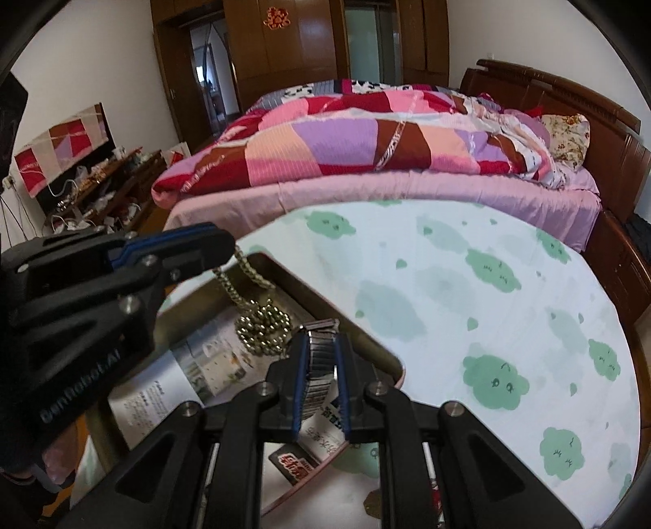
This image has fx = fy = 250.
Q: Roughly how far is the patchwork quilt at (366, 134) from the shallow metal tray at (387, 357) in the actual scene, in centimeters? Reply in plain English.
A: The distance separating the patchwork quilt at (366, 134) and the shallow metal tray at (387, 357) is roughly 70.0 cm.
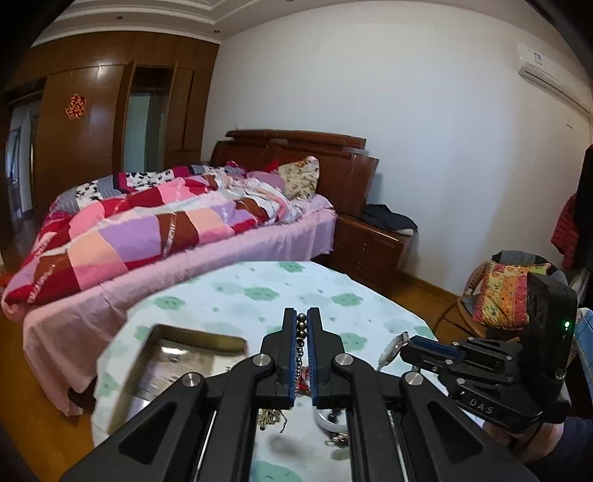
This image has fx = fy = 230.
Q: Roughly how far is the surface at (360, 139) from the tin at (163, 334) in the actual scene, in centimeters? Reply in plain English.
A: The distance separating the surface at (360, 139) and the tin at (163, 334) is roughly 179.4 cm.
